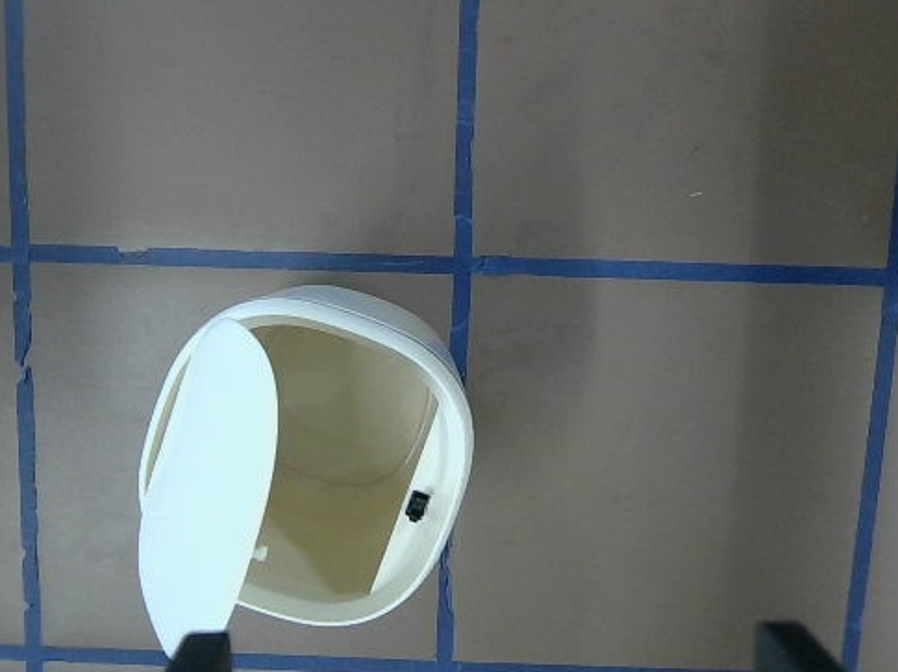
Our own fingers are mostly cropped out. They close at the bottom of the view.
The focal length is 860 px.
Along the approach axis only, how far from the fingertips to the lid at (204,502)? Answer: 0.137 m.
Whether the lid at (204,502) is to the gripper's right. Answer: Nope.
